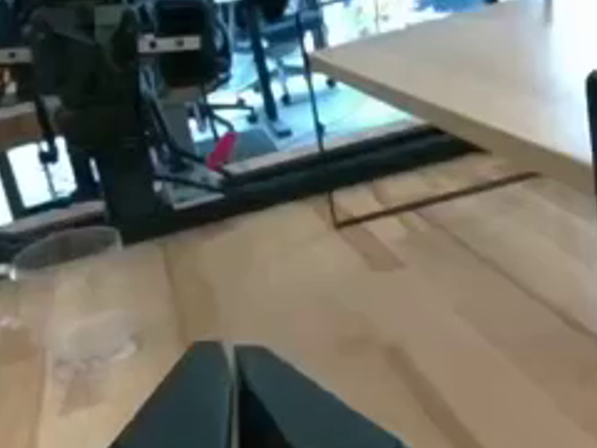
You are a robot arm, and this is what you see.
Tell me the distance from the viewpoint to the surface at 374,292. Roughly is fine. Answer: 56cm.
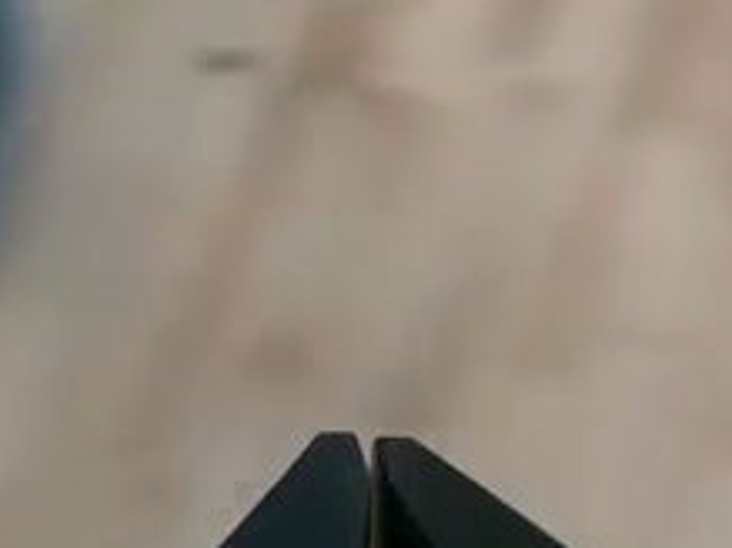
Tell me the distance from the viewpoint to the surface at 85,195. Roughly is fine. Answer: 33cm.
